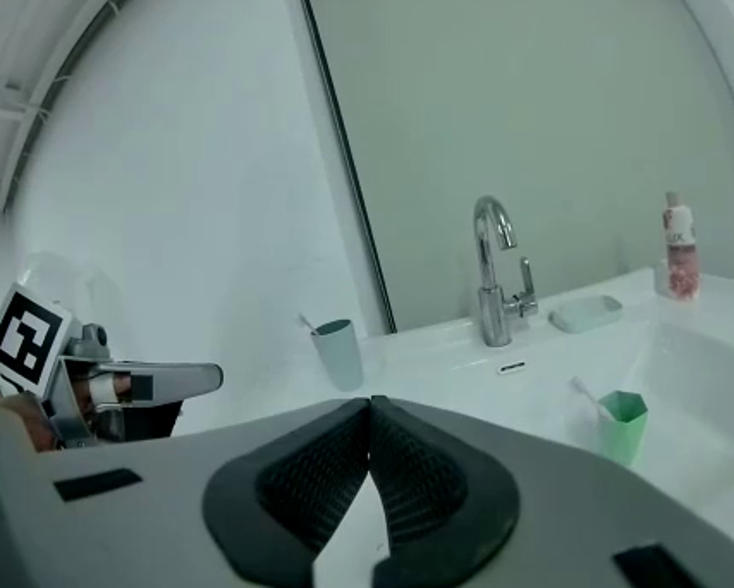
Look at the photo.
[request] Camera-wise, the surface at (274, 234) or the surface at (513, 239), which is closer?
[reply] surface at (513, 239)
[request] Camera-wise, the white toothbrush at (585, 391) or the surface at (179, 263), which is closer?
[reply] white toothbrush at (585, 391)
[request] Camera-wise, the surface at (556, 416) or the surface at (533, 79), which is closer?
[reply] surface at (556, 416)
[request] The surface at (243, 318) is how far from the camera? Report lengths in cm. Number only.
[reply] 62
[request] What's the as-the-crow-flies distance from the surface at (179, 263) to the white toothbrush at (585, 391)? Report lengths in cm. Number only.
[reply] 97
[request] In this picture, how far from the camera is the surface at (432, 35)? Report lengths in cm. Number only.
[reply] 51
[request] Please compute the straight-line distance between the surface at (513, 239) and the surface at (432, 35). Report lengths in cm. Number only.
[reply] 69
